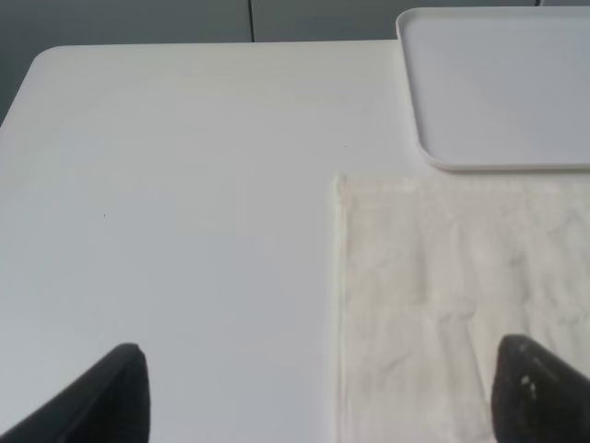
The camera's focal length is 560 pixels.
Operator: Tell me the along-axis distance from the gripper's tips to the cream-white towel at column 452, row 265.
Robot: 0.290m
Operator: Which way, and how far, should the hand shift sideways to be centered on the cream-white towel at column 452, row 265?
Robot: right 0.118m
